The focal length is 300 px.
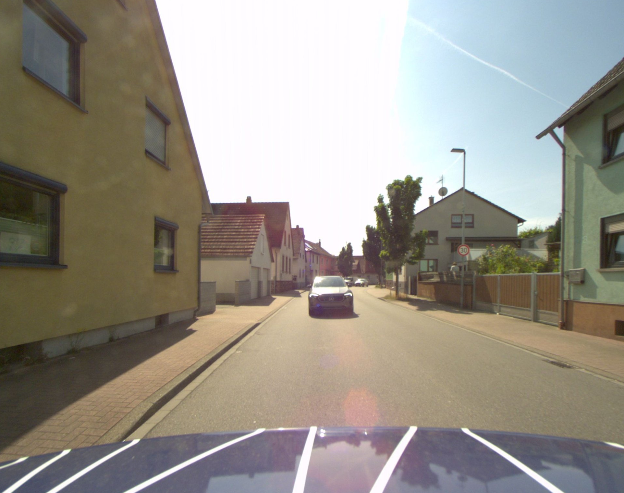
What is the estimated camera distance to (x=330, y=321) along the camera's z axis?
36.2ft

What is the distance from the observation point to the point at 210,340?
7152 millimetres

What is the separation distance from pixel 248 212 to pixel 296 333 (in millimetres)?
24605

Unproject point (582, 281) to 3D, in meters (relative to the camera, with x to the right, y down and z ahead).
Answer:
(7.25, 0.97, 7.81)

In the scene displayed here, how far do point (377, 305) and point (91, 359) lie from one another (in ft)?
48.3

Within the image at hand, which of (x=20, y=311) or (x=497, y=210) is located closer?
(x=20, y=311)

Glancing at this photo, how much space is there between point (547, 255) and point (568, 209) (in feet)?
58.5

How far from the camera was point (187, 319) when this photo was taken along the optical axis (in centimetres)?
912

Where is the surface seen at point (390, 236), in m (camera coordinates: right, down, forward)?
(5.69, -0.65, 21.56)

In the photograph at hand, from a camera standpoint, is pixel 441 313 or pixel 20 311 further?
pixel 441 313

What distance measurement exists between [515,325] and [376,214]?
11113mm

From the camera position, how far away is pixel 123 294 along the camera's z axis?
6333mm

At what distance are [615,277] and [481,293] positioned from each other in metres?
6.90

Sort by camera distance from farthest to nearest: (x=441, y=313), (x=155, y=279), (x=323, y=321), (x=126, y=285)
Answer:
1. (x=441, y=313)
2. (x=323, y=321)
3. (x=155, y=279)
4. (x=126, y=285)

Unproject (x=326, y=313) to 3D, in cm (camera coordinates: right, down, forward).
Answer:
(66, 311, 1338)

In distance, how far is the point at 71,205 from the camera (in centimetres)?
520

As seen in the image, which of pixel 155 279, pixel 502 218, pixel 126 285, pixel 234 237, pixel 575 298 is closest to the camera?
pixel 126 285

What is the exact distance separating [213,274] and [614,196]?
56.1ft

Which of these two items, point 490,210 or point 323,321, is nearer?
point 323,321

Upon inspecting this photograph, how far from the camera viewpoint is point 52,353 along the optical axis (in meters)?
4.71

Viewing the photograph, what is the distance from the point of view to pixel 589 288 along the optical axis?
7.68 meters

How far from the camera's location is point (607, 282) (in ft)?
23.5

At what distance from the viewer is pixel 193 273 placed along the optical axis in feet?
31.8
